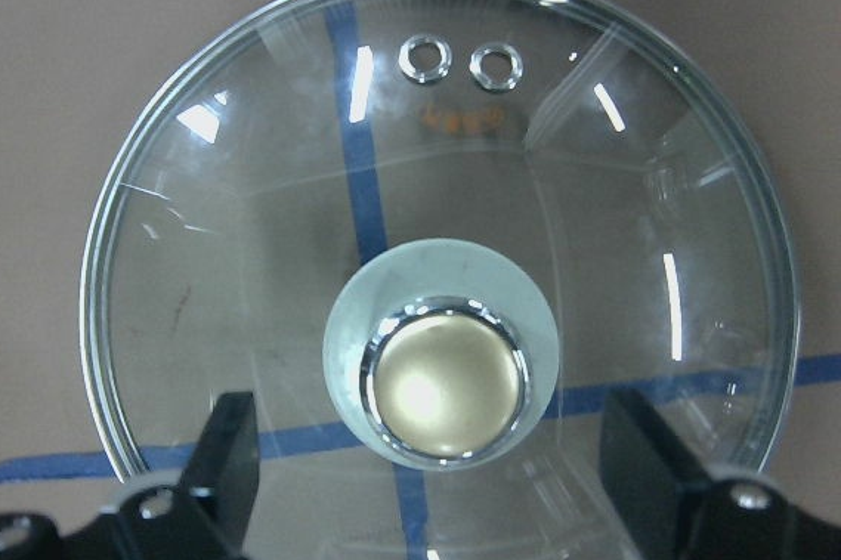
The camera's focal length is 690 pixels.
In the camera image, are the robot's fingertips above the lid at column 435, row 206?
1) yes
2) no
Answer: 2)
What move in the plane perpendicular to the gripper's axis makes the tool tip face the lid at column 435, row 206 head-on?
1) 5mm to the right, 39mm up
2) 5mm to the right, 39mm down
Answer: 1)
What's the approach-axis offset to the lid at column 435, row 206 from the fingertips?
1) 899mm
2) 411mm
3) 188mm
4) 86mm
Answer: 4)
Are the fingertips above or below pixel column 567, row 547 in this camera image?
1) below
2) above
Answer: 2)
